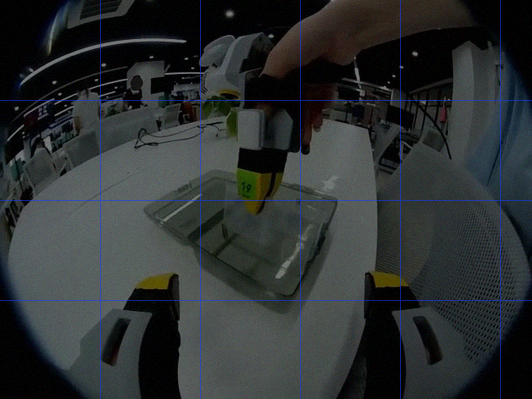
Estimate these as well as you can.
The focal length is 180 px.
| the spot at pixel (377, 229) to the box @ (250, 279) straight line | 25.7 centimeters |
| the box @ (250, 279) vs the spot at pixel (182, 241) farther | the spot at pixel (182, 241) |
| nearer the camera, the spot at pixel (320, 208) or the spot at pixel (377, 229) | the spot at pixel (320, 208) |
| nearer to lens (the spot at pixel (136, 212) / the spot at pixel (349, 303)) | the spot at pixel (349, 303) |
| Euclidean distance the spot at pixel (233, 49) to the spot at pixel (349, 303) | 27.5 centimeters |
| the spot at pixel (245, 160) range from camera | 14.2 centimeters |
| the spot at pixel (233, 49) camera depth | 11.6 centimeters |
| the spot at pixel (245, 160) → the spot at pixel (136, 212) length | 25.0 centimeters |
